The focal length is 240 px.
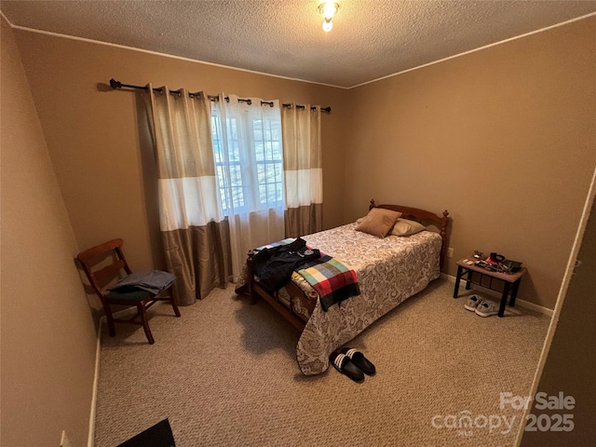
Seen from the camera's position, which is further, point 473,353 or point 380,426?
point 473,353

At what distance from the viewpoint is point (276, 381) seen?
1.72m

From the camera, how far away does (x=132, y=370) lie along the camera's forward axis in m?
1.83

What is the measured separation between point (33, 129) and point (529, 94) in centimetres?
388

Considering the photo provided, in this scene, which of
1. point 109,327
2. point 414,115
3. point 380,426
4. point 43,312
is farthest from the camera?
point 414,115

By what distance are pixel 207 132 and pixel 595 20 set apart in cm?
320

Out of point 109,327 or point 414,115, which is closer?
point 109,327

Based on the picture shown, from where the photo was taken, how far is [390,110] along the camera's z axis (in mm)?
3123

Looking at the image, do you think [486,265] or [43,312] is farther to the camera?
[486,265]

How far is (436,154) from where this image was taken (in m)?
2.79

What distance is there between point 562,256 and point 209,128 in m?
3.49

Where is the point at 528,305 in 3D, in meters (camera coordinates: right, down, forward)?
(2.26, 0.81, 2.38)

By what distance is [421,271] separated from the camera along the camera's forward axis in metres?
2.61

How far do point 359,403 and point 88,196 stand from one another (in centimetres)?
269

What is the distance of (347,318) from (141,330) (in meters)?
1.88

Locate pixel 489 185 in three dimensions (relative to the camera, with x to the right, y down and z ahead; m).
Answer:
(1.92, -0.38, 2.44)

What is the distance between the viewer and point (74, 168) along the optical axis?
203 centimetres

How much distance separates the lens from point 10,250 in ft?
3.33

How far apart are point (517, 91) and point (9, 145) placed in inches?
143

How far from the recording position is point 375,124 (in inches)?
131

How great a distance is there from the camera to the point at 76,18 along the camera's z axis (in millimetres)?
1646

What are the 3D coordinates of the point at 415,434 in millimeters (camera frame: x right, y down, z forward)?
(669, 1197, 1378)

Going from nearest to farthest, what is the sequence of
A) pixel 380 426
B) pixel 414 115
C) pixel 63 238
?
pixel 380 426 → pixel 63 238 → pixel 414 115
